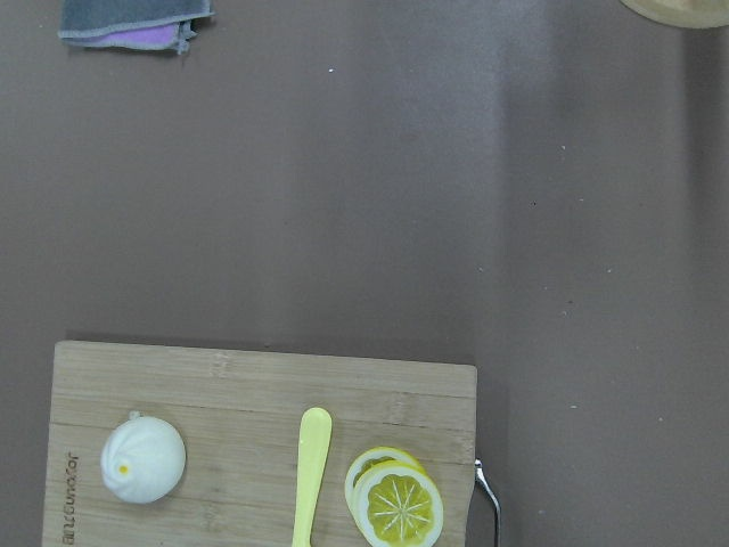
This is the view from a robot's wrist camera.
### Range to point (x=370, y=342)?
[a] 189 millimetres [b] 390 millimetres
[b]

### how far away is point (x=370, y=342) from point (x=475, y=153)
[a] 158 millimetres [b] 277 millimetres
[a]

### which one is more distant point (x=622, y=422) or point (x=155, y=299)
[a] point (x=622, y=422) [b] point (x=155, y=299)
[b]

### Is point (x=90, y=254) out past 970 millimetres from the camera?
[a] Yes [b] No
[b]

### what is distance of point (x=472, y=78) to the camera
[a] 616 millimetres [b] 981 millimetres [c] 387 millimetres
[c]

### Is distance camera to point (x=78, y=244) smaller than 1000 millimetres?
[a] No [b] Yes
[b]

